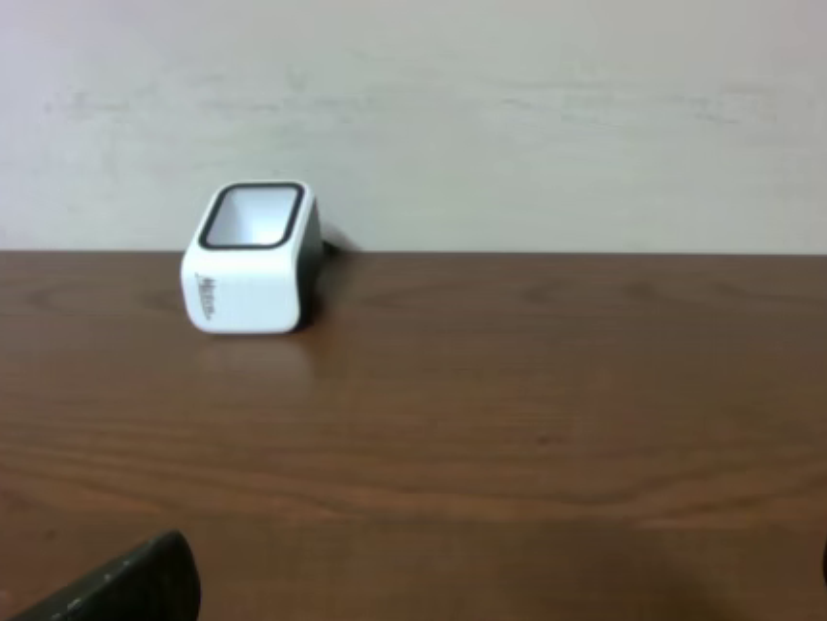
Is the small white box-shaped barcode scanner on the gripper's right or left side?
left
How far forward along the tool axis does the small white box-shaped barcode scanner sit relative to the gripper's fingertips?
14.7 in
